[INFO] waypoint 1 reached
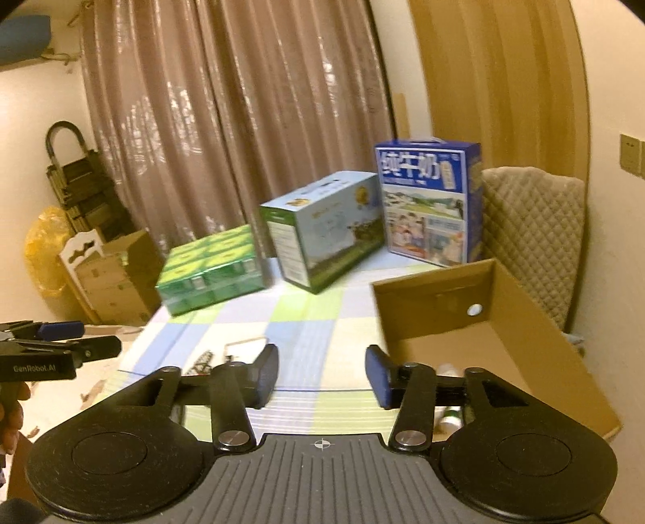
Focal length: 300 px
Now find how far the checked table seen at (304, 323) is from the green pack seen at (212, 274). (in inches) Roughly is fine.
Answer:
around 10 inches
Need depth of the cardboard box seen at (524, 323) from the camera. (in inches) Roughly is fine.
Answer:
around 14 inches
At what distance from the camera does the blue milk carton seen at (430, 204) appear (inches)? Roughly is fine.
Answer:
around 24 inches
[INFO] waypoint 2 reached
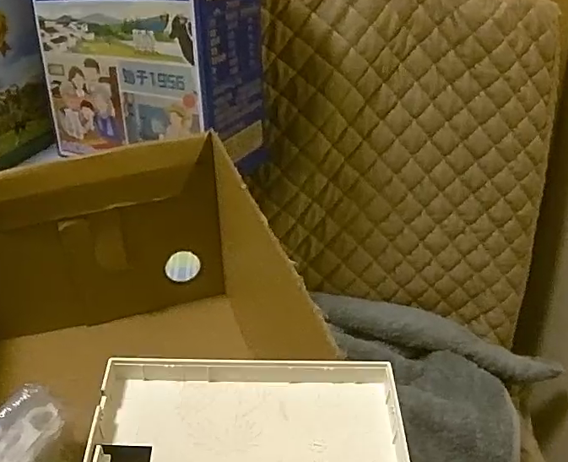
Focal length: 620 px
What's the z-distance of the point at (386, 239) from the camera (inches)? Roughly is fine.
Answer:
around 30 inches
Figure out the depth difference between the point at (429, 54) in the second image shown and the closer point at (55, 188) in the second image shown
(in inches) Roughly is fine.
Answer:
around 12 inches
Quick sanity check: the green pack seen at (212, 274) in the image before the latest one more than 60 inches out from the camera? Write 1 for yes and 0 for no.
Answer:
0
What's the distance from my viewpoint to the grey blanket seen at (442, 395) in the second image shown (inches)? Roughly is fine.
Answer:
around 27 inches
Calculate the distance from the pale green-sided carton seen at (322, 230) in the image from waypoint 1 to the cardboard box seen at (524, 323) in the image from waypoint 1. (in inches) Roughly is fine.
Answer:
around 17 inches
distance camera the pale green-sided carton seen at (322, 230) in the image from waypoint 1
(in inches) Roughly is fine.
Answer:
around 25 inches
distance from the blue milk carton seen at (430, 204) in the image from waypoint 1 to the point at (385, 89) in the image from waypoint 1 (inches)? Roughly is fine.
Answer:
around 38 inches
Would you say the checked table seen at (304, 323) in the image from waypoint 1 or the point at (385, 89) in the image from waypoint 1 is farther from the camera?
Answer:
the point at (385, 89) in the image from waypoint 1
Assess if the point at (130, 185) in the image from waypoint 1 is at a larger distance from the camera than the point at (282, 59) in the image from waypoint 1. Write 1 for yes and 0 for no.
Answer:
1
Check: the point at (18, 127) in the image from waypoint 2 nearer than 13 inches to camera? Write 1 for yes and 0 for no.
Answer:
0
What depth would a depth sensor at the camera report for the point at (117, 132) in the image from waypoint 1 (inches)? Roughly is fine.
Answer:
around 59 inches
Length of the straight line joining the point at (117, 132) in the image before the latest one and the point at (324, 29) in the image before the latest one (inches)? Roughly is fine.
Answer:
around 57 inches
